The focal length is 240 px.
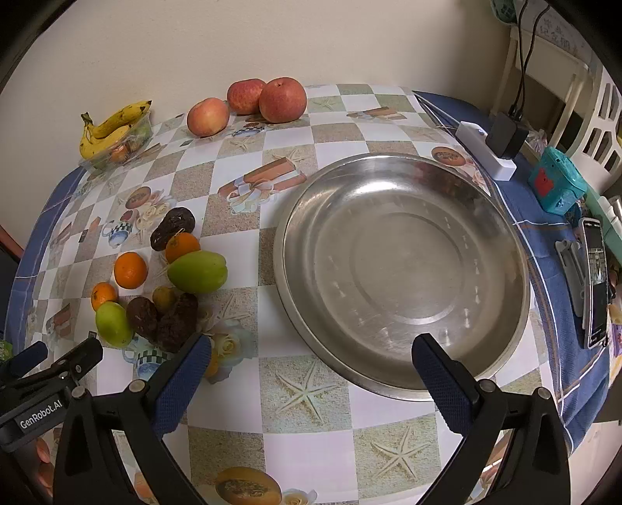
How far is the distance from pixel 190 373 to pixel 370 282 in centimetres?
15.7

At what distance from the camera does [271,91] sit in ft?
0.927

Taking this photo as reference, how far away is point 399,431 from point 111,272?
349mm

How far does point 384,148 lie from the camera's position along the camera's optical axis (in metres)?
0.268

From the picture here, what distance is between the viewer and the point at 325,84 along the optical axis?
385 mm

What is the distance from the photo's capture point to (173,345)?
155 millimetres

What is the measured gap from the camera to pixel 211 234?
0.770 feet

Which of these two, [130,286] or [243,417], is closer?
[243,417]

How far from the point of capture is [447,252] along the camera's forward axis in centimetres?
20.4

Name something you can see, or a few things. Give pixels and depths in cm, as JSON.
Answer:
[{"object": "steel dish", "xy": [404, 267], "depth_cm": 20.2}]

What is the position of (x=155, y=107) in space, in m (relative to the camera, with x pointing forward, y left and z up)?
(0.370, 0.355, 0.369)

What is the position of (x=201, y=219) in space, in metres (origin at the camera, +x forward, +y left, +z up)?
(0.246, 0.122, 0.054)

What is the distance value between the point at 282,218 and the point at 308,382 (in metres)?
0.132

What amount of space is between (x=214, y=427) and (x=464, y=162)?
0.406 m

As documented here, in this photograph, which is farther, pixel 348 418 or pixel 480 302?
pixel 480 302

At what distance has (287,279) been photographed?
0.172 meters

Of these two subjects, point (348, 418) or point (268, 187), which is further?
point (268, 187)

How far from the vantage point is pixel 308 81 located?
15.25 inches
